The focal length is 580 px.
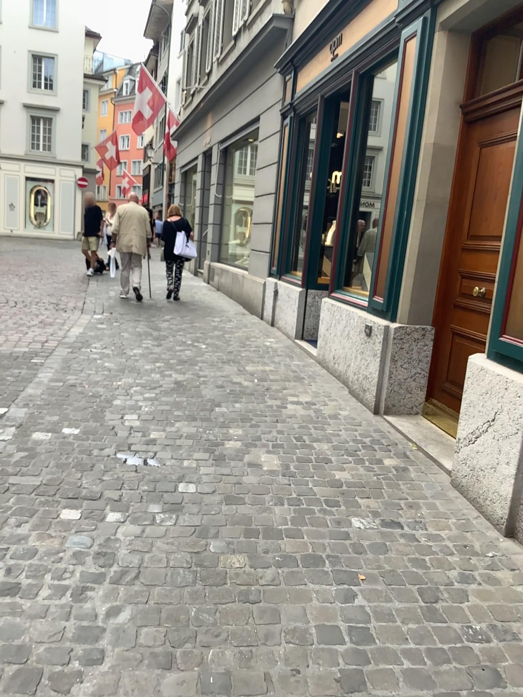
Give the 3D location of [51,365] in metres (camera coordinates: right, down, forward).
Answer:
(-1.73, 0.20, 4.84)

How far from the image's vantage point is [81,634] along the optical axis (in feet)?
6.04

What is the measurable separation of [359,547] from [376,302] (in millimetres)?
2309

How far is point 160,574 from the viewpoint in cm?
218

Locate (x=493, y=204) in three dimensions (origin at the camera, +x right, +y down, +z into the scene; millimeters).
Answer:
(1426, -838, 3572)

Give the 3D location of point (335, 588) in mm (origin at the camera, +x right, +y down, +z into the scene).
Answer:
(278, 920, 2168)

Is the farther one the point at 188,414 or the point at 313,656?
the point at 188,414

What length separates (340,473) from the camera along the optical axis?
320 centimetres

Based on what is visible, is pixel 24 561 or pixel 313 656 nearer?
pixel 313 656

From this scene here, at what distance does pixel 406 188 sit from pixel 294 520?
2.54 meters

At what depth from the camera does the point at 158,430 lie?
3.61 metres

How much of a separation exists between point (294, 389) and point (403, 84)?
2395 millimetres

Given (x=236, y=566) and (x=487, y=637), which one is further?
(x=236, y=566)

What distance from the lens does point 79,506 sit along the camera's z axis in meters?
2.60

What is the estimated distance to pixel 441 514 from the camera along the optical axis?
2.80m

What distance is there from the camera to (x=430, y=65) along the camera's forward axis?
386 centimetres

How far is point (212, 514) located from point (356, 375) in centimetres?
233

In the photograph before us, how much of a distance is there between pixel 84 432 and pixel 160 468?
0.65 m

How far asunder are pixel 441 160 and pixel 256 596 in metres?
3.10

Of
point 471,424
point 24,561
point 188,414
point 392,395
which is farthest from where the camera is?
point 392,395

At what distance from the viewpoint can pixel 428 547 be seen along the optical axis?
2.50 meters

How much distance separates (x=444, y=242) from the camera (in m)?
4.04

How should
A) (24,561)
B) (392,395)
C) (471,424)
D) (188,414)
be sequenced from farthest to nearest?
(392,395) > (188,414) > (471,424) > (24,561)
